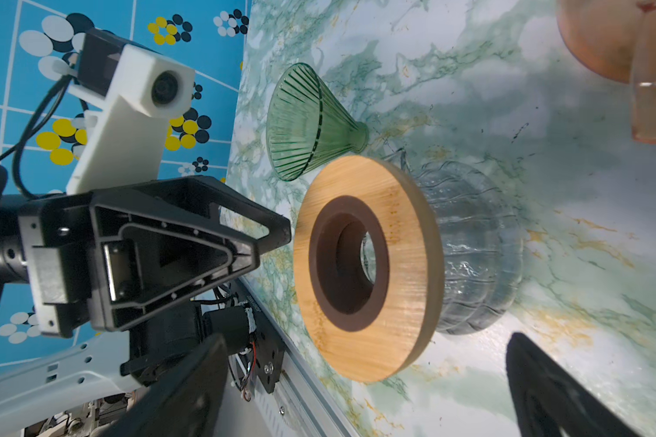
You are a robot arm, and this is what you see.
How far must the arm move sideways so the gripper is aligned with the wooden collar @ (410, 272)?
Answer: 19 millimeters right
how much up/down does the arm need to go, in the gripper's own frame, to face the wooden collar @ (410, 272) straight on
Answer: 5 millimeters up
How far should I advance the hand so its fingertips are level with the wooden collar @ (410, 272)?
Answer: 26 millimeters
